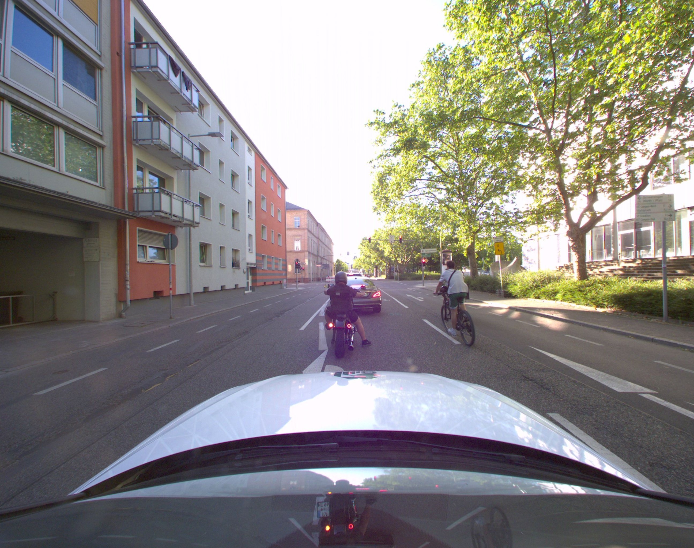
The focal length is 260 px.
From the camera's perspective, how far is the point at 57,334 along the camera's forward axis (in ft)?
23.4

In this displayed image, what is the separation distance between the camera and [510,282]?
1476 cm

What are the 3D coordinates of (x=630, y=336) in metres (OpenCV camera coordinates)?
(6.73, 1.53, 6.27)

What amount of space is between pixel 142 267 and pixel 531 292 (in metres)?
17.6

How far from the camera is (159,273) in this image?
1128 centimetres

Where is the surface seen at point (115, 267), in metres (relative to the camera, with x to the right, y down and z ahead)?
(-8.54, -0.18, 9.38)

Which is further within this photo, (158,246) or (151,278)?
(158,246)

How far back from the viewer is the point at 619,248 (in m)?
21.5

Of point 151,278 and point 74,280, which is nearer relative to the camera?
point 74,280

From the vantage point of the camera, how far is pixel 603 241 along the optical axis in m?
22.9

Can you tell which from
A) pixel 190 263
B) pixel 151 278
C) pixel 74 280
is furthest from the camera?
pixel 190 263

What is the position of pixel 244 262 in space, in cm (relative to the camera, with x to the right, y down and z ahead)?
(-822, -72, 1978)

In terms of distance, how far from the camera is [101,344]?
21.2 ft

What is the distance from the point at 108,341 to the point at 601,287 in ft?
53.0

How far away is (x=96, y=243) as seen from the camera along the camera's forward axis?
8878 millimetres

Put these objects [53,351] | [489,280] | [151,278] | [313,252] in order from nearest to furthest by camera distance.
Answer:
1. [53,351]
2. [151,278]
3. [489,280]
4. [313,252]

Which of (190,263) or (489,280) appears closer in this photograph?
(190,263)

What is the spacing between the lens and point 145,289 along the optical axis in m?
10.5

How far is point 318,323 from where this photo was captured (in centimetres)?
835

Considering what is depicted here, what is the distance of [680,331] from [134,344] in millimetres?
13169

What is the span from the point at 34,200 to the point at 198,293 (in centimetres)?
812

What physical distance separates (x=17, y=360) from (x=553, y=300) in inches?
667

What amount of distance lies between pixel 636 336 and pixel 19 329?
1654 cm
